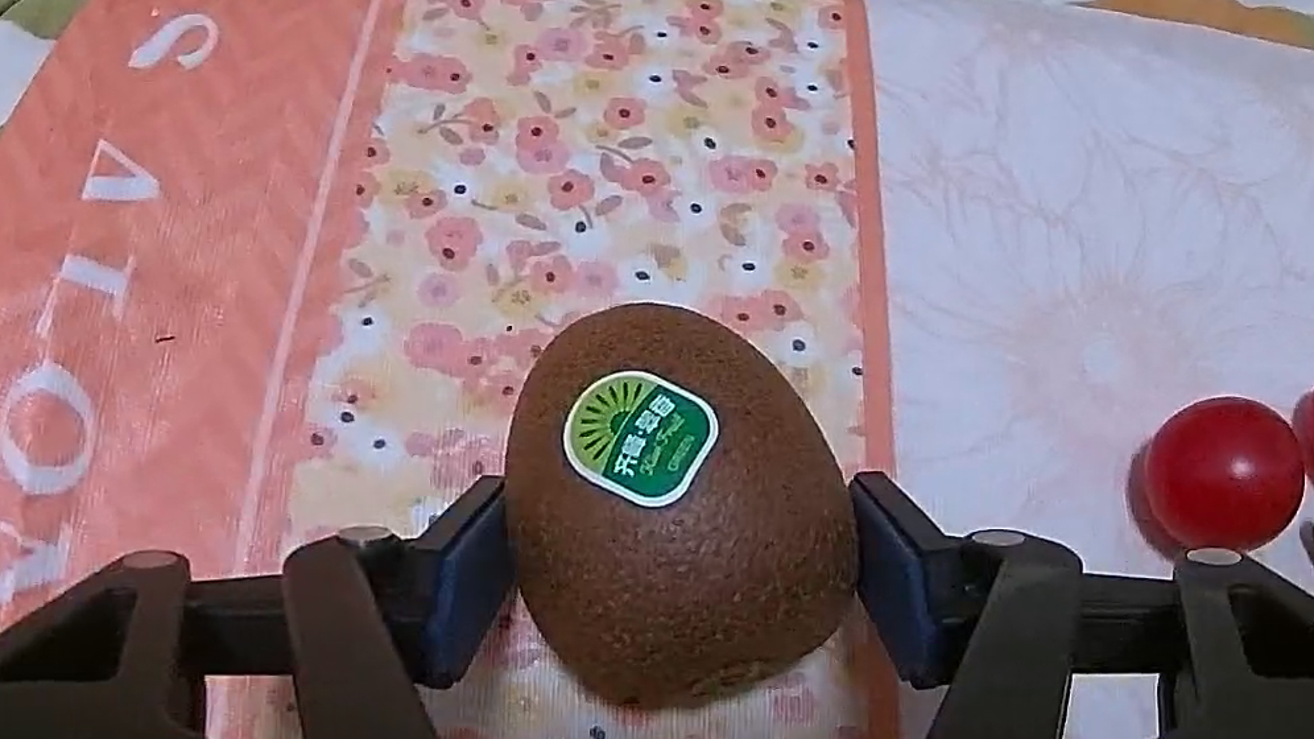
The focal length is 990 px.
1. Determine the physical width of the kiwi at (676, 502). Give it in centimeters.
4.8 centimeters
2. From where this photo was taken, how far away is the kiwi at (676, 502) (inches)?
5.1 inches
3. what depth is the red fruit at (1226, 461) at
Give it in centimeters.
16.2 centimeters
